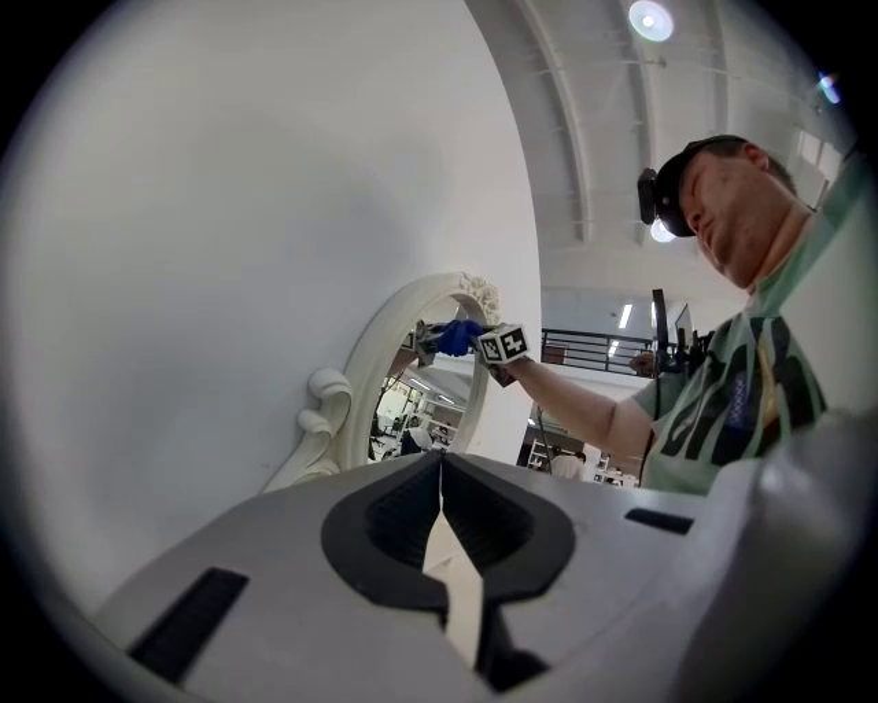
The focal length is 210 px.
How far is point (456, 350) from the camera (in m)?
0.563
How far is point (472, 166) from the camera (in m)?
0.560
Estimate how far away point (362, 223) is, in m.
0.304
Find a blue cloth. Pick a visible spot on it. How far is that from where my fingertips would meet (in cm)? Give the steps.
Where the fingertips would meet: at (452, 446), depth ~ 11.0 cm
Blue cloth: at (453, 342), depth ~ 54.9 cm
Ahead = object depth - fingertip depth = 54.9 - 11.0 = 43.9 cm
Right of the fingertips ~ 3.3 cm
Down from the fingertips ~ -7.8 cm
Total distance = sqrt(ahead**2 + right**2 + down**2) = sqrt(43.9**2 + 3.3**2 + (-7.8)**2) = 44.7 cm
